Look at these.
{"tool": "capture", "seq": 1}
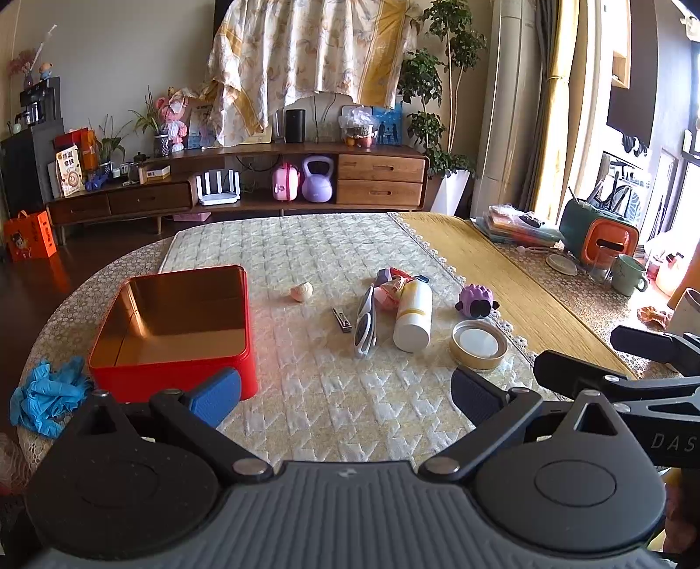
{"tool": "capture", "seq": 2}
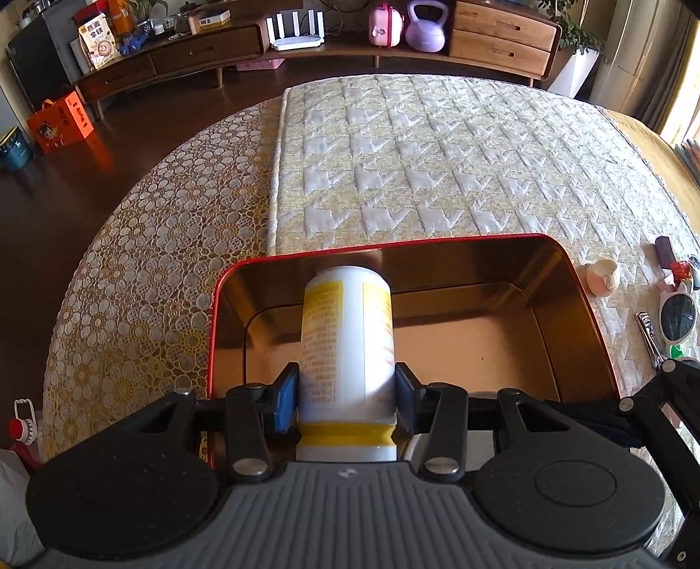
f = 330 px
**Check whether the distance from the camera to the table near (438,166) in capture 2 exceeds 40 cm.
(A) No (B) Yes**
A

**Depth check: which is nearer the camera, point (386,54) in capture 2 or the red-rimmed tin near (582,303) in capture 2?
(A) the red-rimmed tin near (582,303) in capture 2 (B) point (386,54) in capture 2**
A

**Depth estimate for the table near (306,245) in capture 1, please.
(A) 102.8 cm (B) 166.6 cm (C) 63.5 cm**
C

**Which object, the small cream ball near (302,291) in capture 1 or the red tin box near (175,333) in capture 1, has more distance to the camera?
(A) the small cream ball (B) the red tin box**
A

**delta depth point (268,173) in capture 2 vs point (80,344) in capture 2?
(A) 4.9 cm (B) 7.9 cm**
B

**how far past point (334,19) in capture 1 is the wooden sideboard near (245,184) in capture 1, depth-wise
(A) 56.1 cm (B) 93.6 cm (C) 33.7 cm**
A

